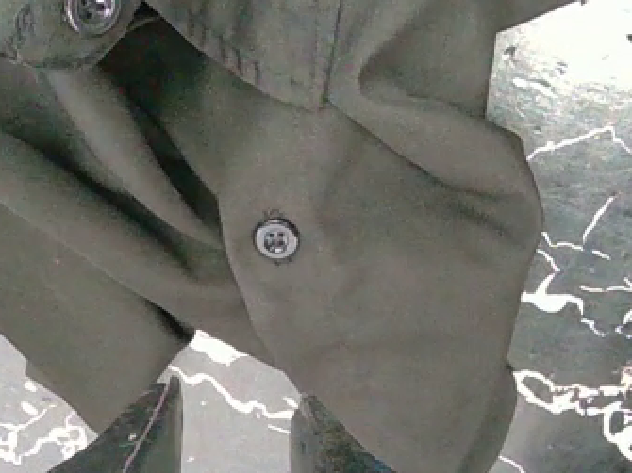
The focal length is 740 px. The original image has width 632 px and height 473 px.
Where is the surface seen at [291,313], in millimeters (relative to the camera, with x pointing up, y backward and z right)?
(-24, -229, -8)

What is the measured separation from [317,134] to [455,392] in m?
0.11

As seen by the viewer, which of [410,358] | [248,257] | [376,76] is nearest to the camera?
[376,76]

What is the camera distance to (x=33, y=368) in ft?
0.97

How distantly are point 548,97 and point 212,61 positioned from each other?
10.8 centimetres

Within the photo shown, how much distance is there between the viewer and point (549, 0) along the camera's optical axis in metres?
0.22

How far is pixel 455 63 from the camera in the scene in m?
0.21

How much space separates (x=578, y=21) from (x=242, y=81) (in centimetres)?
10.6

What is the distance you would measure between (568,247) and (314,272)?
0.09 metres

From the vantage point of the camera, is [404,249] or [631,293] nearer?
[404,249]

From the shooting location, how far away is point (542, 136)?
247mm

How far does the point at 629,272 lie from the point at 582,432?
0.217 ft

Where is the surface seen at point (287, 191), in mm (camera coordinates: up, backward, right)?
(12, -212, -8)

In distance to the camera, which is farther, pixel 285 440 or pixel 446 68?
pixel 285 440

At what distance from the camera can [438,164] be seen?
0.21 meters

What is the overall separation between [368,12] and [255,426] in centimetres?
17.6

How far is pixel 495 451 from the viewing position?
287 millimetres

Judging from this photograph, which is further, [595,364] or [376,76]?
[595,364]

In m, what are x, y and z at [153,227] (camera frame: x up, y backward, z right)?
(0.003, -0.218, -0.048)

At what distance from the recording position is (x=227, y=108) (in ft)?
0.67

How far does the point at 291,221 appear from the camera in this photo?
8.46 inches

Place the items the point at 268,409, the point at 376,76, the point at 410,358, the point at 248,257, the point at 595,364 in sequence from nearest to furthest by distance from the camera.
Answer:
the point at 376,76
the point at 248,257
the point at 410,358
the point at 595,364
the point at 268,409

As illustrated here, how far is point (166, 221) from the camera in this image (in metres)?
0.21
